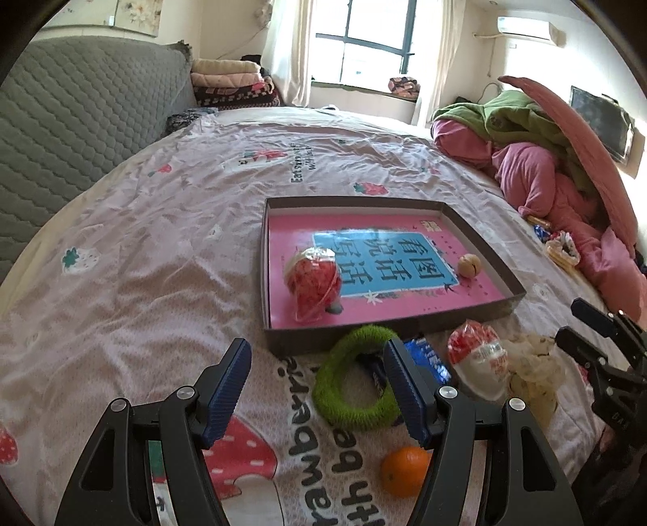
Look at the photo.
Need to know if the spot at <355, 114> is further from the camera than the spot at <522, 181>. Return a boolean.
True
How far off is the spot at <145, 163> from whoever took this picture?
19.2 in.
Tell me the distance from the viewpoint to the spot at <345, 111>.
95.0 in.
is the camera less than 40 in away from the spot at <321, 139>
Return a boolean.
True
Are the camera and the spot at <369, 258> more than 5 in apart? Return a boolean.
True
